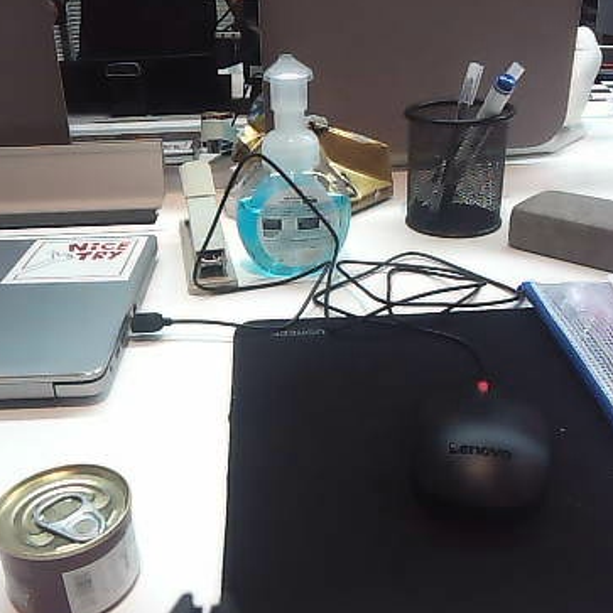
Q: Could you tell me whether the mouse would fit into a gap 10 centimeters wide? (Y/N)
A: Y.
